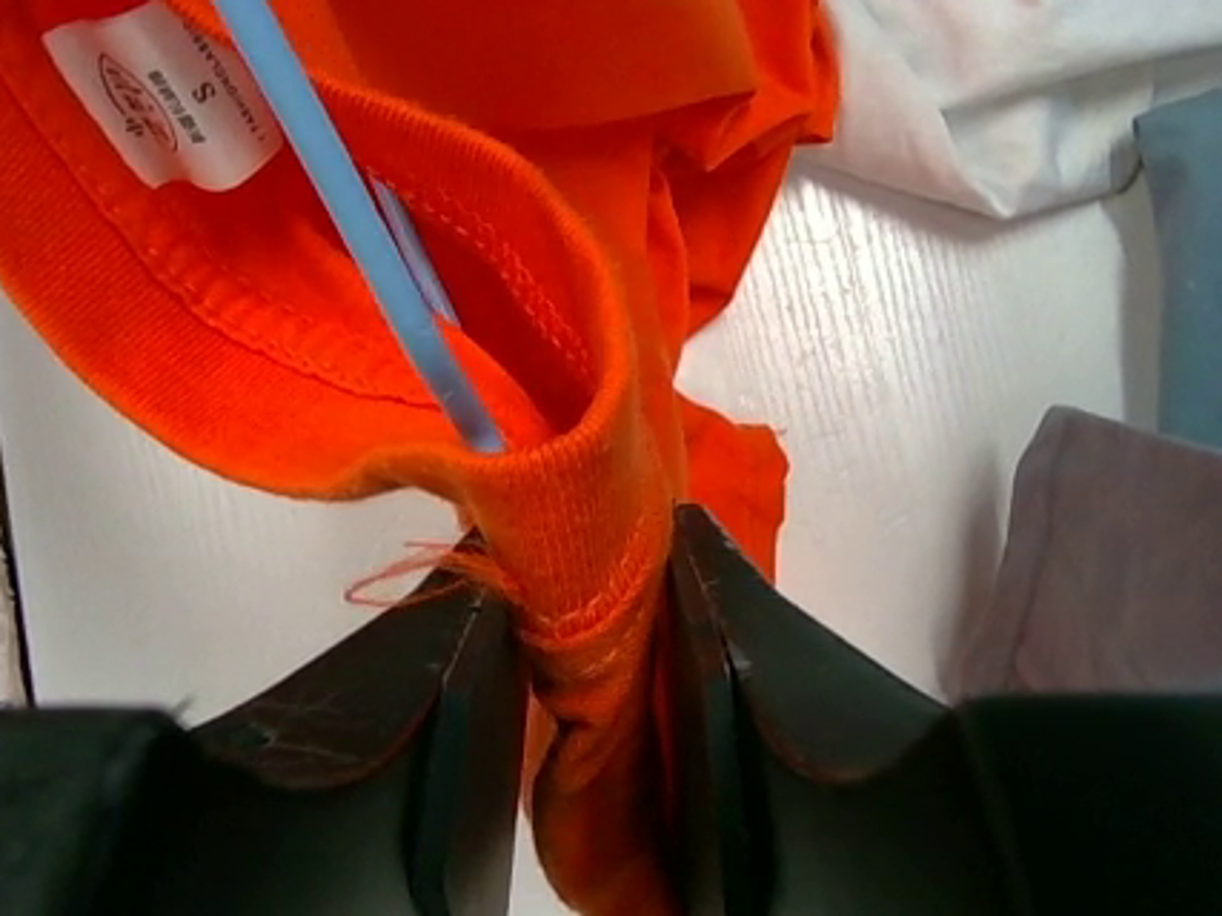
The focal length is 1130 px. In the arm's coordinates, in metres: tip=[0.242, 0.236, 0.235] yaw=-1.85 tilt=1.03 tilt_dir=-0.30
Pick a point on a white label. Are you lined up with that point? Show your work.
White label: at (181, 107)
Spot straight below the gripper: (594, 525)
Error right in the picture ≈ -0.046 m
Error up in the picture ≈ 0.046 m
Picture right, in the arm's axes = (cos(yaw), sin(yaw)) = (cos(-1.85), sin(-1.85)) = (-0.276, -0.961)
Picture up, in the arm's axes = (-sin(yaw), cos(yaw)) = (0.961, -0.276)
Move = error right × picture right + error up × picture up = -0.046 × (-0.276, -0.961) + 0.046 × (0.961, -0.276) = (0.057, 0.032) m
Goal = tip + move = (0.242, 0.236) + (0.057, 0.032) = (0.299, 0.268) m
Distance to move = √(0.057² + 0.032²) = 0.065 m
Lined up (within 0.02 m)? 0.065 ≥ 0.02, so no
